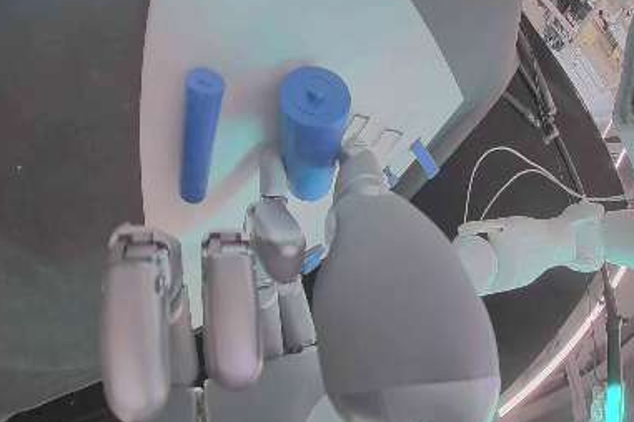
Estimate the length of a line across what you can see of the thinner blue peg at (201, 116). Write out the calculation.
Real size ~ 4.9 cm
Edge pixels: (195, 203), (205, 69)
Size in pixels = sqrt((205 - 195)**2 + (203 - 69)**2) = 134 px
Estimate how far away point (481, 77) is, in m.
0.278
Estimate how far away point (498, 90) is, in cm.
43.2
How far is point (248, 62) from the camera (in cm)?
8.1
